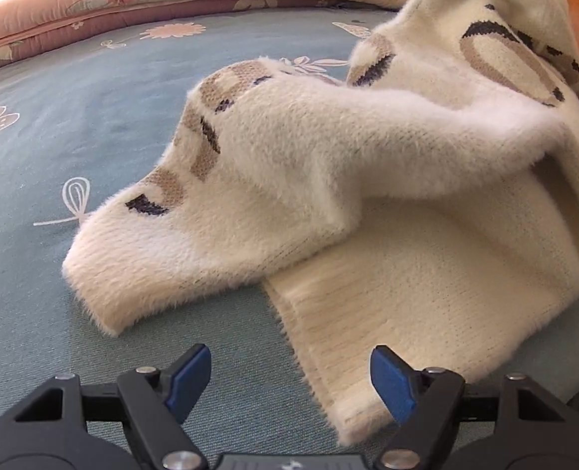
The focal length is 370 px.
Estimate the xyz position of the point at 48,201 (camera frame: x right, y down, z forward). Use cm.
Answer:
(-21.3, -3.4, 28.0)

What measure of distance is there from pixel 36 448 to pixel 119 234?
0.192 m

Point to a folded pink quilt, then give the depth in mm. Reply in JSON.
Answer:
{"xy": [95, 8], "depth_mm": 693}

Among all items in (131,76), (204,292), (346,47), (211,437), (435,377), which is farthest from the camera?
(346,47)

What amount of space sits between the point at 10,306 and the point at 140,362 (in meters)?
0.117

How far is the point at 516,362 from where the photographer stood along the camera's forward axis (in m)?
0.191

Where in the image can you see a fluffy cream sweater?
[395,187]

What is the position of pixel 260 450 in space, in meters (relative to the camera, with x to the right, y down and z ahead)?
(-0.015, 0.106, 0.161)

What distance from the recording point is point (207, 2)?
80.4cm

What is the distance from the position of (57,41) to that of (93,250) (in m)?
0.852

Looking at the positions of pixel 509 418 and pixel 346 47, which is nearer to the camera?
pixel 509 418

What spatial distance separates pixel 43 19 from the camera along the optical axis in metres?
0.652

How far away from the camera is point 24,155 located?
339 millimetres

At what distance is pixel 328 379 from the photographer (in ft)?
0.592

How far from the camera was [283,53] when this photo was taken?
21.96 inches

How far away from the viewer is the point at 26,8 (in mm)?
611

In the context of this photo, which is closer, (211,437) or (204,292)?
(211,437)

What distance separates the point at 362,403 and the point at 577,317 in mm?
194

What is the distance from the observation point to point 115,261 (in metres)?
0.207
